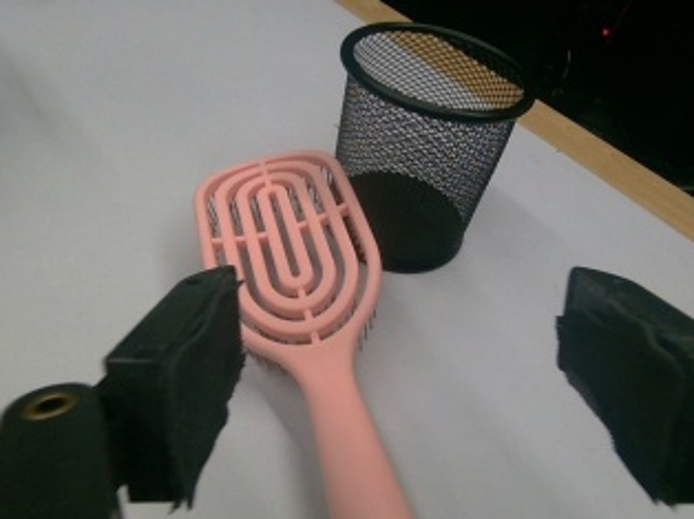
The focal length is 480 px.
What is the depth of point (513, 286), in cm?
26.8
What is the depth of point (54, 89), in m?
0.324
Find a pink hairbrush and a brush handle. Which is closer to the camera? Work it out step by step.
Pink hairbrush: pixel (284, 228), depth: about 22.5 cm
Brush handle: pixel (367, 506), depth: about 15.2 cm
Comparison: 15.2 < 22.5
Closer: brush handle
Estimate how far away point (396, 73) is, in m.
0.244
